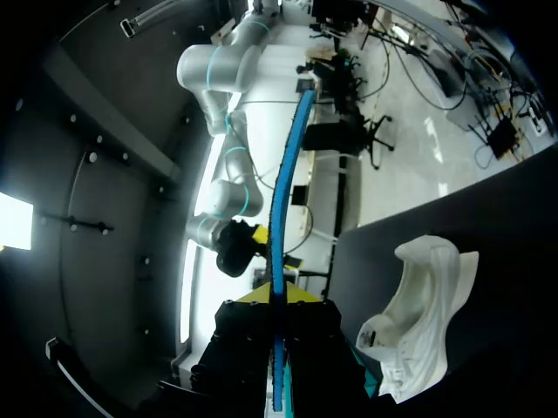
| pixel [363, 83] depth | 7.6 feet. |
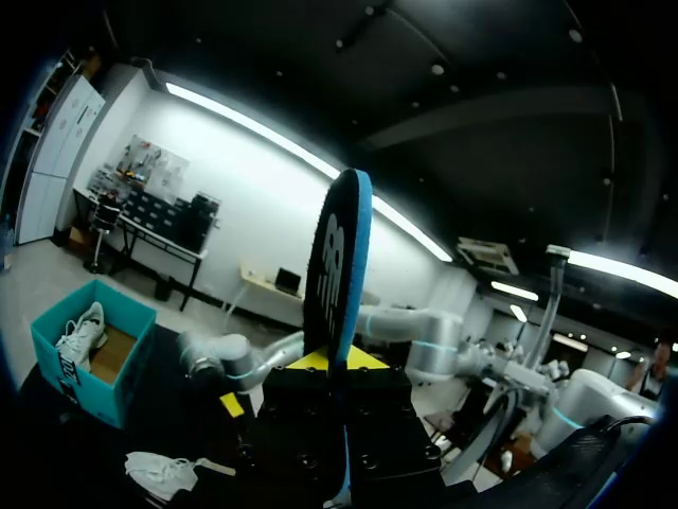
| pixel [204, 326] depth | 7.3 feet. |
